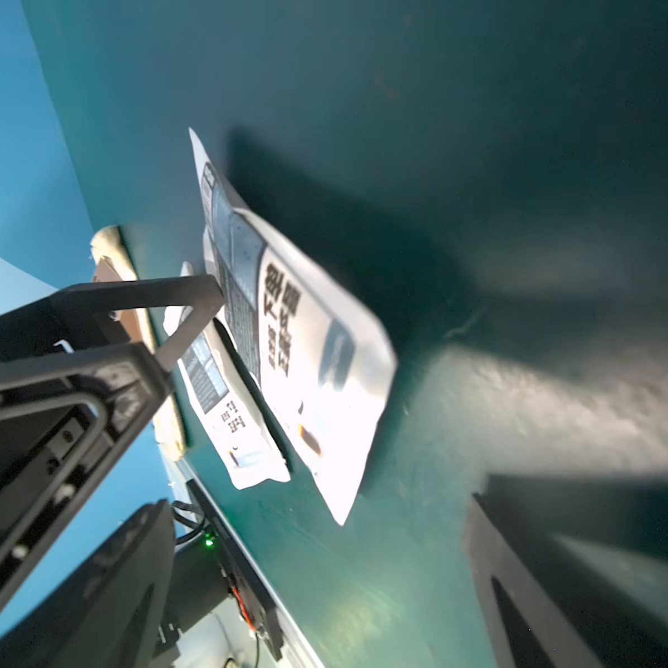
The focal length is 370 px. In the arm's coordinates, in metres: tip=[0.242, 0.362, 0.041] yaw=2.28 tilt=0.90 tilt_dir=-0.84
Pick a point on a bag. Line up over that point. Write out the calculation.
Bag: at (300, 346)
Going straight down, the gripper lands at: (403, 466)
Error right in the image ≈ -0.032 m
Error up in the image ≈ 0.030 m
Image right, in the arm's axes = (cos(yaw), sin(yaw)) = (cos(2.28), sin(2.28)) = (-0.651, 0.759)
Image up, in the arm's axes = (-sin(yaw), cos(yaw)) = (-0.759, -0.651)
Move = error right × image right + error up × image up = -0.032 × (-0.651, 0.759) + 0.030 × (-0.759, -0.651) = (-0.002, -0.044) m
Goal = tip + move = (0.242, 0.362) + (-0.002, -0.044) = (0.240, 0.318) m
Distance to move = √((-0.002)² + (-0.044)²) = 0.044 m
Lined up to begin with (within 0.02 m)? 0.044 ≥ 0.02, so no
